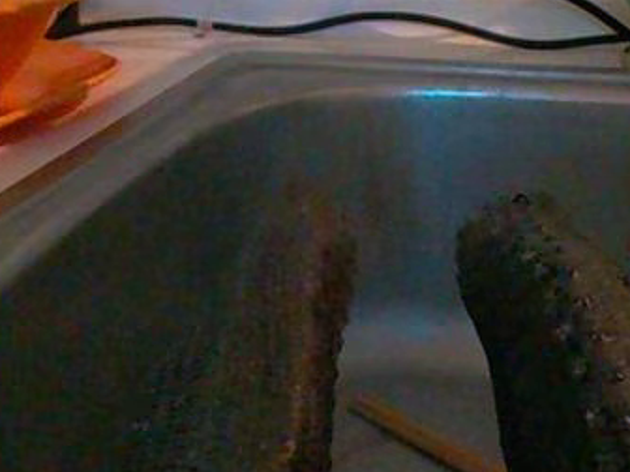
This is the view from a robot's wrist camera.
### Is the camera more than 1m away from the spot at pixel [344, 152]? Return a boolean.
false

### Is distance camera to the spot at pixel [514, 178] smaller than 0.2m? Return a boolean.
false

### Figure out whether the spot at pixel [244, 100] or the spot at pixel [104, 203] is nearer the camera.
the spot at pixel [104, 203]

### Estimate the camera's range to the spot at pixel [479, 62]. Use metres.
around 0.419m

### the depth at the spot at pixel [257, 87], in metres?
around 0.415m

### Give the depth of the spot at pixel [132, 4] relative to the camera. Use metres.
around 0.528m

